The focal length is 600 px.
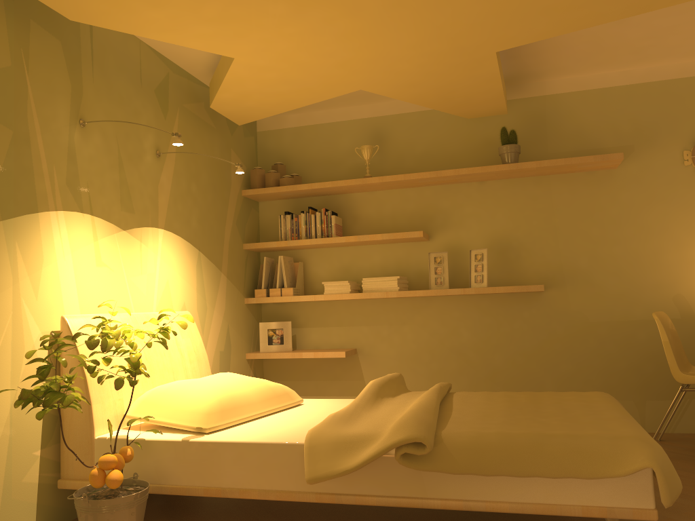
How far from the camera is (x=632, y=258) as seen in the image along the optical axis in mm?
3971

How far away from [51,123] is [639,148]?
3.52m

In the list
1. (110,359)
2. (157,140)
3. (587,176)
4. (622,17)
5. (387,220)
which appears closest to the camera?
(110,359)

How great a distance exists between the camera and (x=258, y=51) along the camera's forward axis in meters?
2.97

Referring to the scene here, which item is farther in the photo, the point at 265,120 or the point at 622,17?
the point at 265,120

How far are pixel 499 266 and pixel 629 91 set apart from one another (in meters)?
1.45

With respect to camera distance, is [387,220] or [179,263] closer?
[179,263]

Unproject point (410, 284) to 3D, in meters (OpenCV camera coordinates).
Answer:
(0.46, 0.17, 4.37)

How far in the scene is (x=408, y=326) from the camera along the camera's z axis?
4.35 m

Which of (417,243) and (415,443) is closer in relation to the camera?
(415,443)

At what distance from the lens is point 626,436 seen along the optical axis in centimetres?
195

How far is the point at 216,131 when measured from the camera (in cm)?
413

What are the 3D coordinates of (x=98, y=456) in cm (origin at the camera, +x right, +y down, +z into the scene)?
(-102, 80, 247)

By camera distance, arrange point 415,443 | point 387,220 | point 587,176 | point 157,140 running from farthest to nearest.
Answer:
point 387,220 → point 587,176 → point 157,140 → point 415,443

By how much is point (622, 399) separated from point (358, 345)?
181 cm

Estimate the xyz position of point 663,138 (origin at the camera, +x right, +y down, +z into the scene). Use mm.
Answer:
(2082, -803, 3966)

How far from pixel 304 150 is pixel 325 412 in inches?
95.0

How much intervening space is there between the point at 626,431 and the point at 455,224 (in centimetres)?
243

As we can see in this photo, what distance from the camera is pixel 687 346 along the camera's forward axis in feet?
12.6

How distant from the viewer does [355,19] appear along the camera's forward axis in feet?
8.77

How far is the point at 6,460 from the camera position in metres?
2.31

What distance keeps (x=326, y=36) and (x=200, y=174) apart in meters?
1.44

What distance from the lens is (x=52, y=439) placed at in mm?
2545
